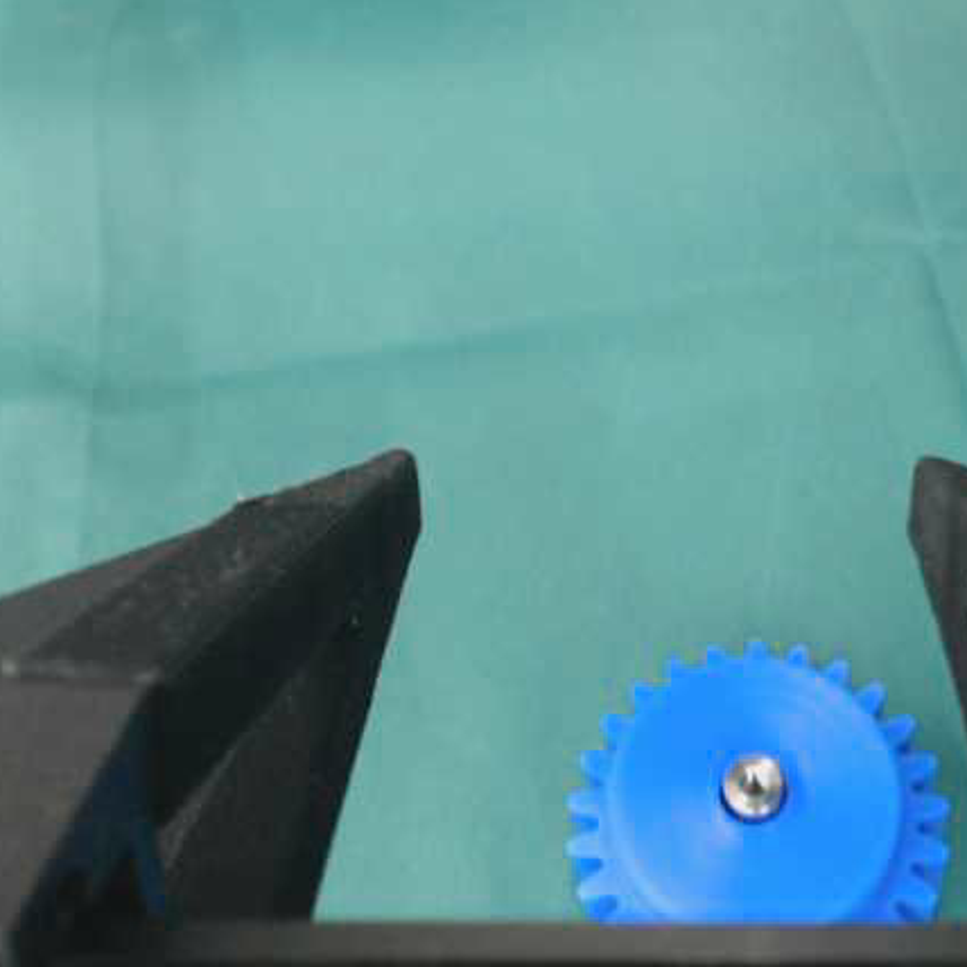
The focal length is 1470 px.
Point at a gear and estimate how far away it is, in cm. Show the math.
Location: (753, 789)
Opposite edges: (588, 782), (929, 782)
Size in the image = 929 - 588 = 341 px
Real size ~ 7.1 cm
Distance from the camera = focal length * real size / size in the image = 1470 * 7.1 / 341 = 30.6 cm
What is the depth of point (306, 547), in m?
0.120
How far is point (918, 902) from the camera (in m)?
0.292
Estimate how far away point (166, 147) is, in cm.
46.7
